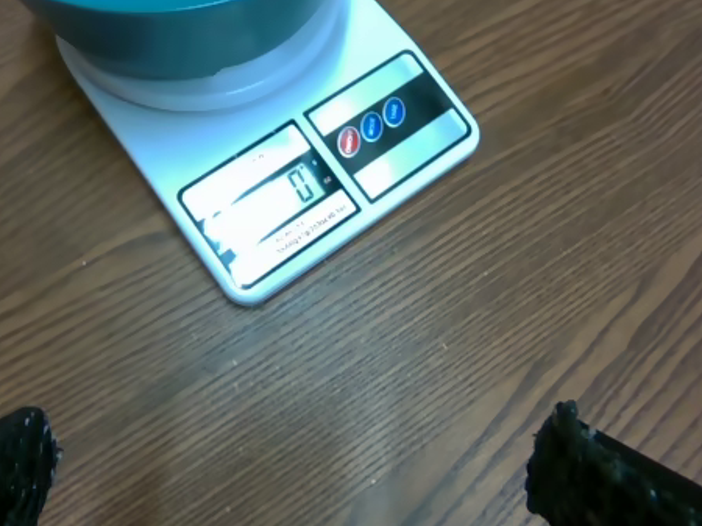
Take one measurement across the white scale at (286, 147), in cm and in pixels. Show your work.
Real size ≈ 15.1 cm
Opposite edges: (148, 180), (387, 14)
Apparent size = √((387 − 148)² + (180 − 14)²) = 291 px
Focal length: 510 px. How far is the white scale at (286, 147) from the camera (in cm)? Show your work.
Depth = focal length × real size / apparent size = 510 × 15.1 / 291 = 26.5 cm
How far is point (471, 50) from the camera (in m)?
0.287
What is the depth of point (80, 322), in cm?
23.6
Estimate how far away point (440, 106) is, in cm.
25.6
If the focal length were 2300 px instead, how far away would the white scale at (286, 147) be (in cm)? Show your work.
Depth = focal length × real size / apparent size = 2300 × 15.1 / 291 = 119.3 cm
